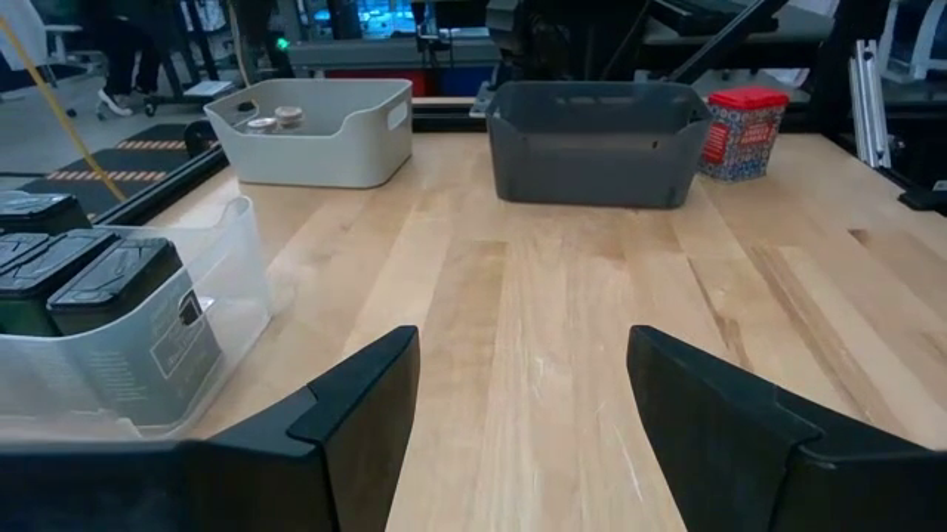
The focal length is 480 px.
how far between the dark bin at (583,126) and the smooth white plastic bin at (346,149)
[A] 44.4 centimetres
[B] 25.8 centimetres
[B]
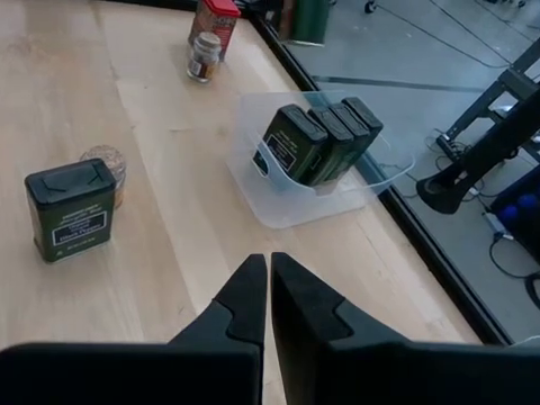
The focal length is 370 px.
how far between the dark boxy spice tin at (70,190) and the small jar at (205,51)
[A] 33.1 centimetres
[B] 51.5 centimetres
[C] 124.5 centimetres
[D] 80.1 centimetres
[A]
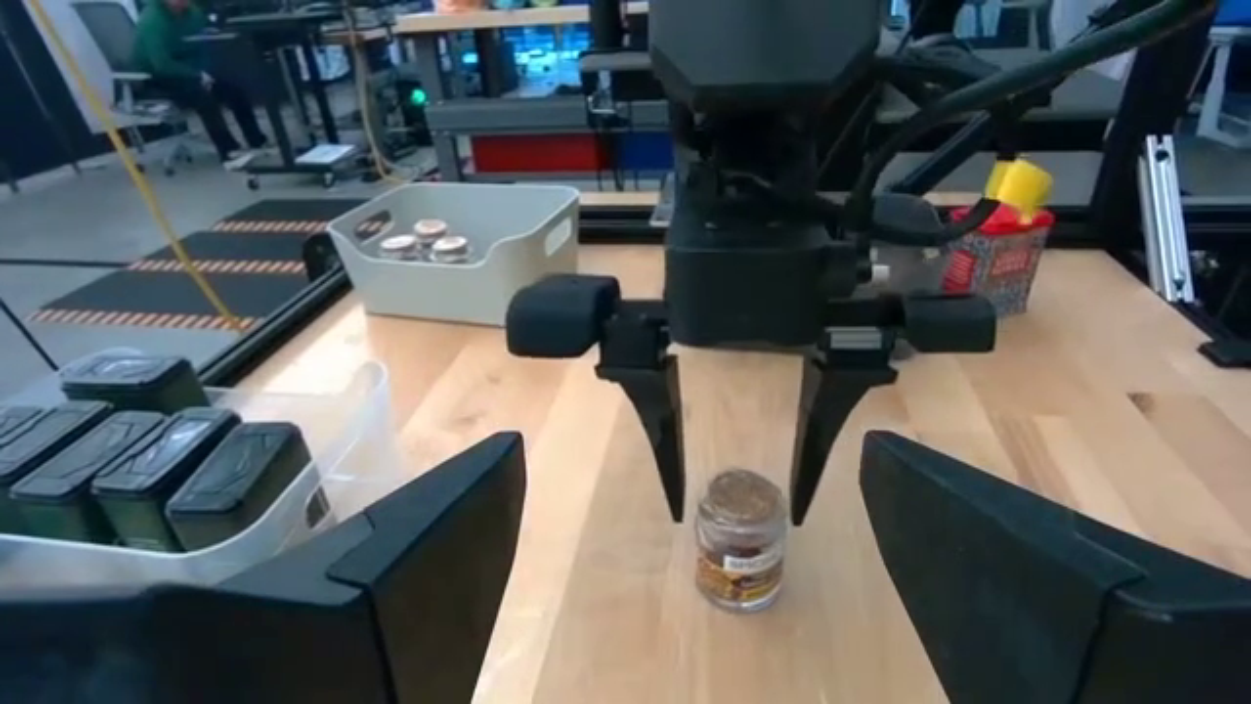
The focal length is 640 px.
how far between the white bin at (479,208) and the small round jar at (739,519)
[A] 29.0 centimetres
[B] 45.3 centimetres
[B]
